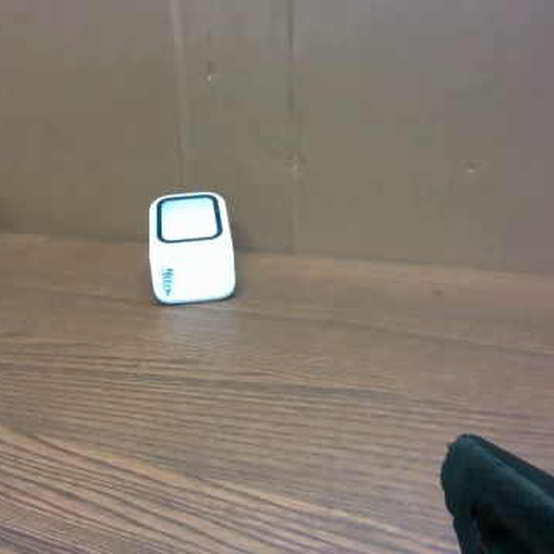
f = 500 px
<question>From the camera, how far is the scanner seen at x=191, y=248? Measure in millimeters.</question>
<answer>528 millimeters or so.</answer>
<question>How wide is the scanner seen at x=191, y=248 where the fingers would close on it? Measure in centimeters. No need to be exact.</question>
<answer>About 9 centimeters, judging by the image.</answer>
